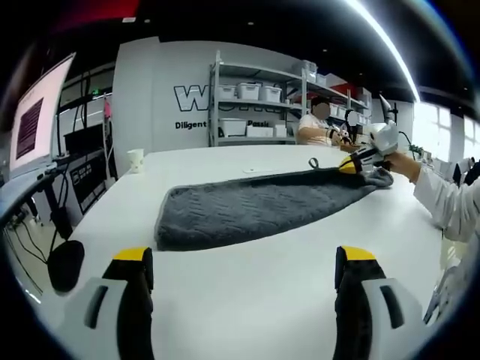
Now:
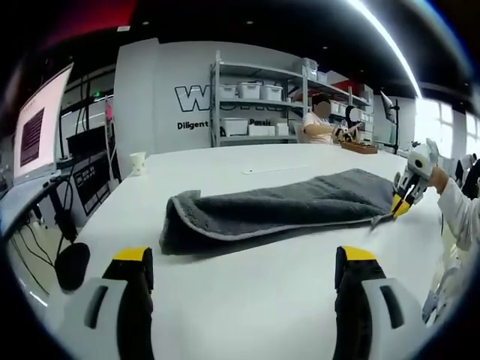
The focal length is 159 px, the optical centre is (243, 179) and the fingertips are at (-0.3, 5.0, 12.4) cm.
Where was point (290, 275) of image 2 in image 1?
[289, 272]
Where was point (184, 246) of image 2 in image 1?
[180, 242]
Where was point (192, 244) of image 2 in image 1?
[189, 240]
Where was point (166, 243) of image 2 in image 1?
[161, 239]
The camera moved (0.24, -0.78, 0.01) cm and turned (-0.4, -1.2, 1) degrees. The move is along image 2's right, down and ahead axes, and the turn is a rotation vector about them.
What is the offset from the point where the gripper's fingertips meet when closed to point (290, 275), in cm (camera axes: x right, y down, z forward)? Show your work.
In image 1: (289, 272)
Lens distortion: too large to triangulate
Estimated depth ≈ 16.2 cm
Right of the camera ≈ 5.8 cm
Down from the camera ≈ 11.7 cm
Offset = (right, down, depth) − fingertips = (5.8, 11.7, 16.2) − (-0.3, 5.0, 12.4) = (6.1, 6.7, 3.8) cm
Would closing now pinch that exact spot? no
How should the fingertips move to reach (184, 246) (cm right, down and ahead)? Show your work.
In image 1: (180, 242)
Lens distortion: too large to triangulate
Estimated depth ≈ 20.4 cm
Right of the camera ≈ -8.6 cm
Down from the camera ≈ 9.7 cm
Offset = (right, down, depth) − fingertips = (-8.6, 9.7, 20.4) − (-0.3, 5.0, 12.4) = (-8.3, 4.7, 8.0) cm
Would closing now pinch that exact spot? no
